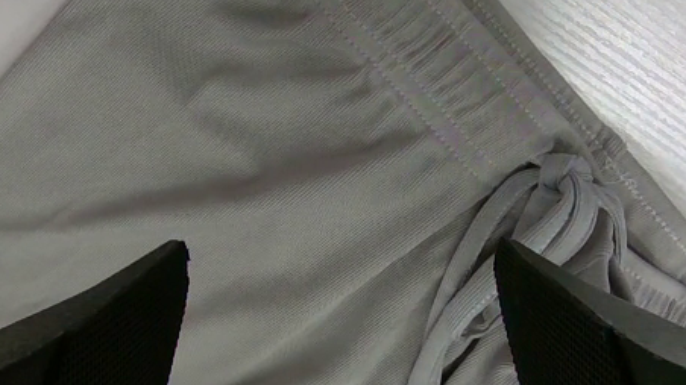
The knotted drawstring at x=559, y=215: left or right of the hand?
Looks like right.
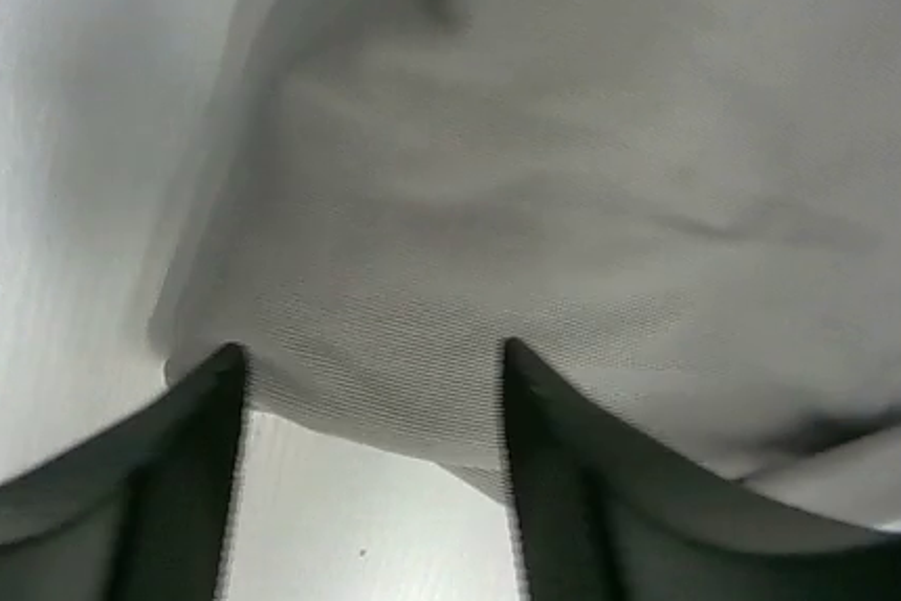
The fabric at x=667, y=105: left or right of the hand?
Looks like right.
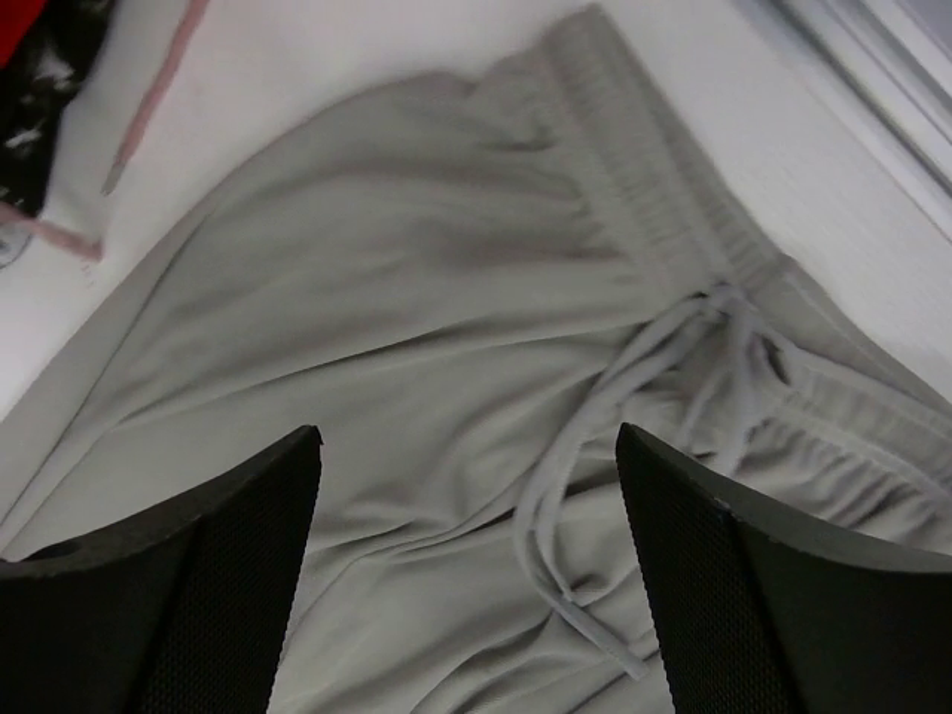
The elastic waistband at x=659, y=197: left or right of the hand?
Looks like right.
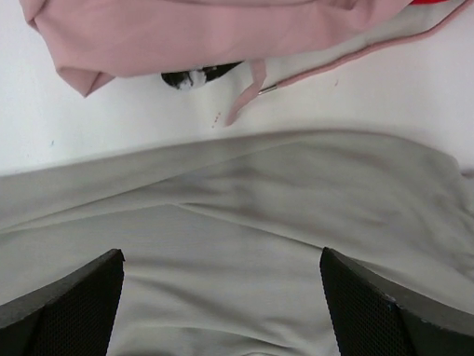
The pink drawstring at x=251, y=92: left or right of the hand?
Looks like right.
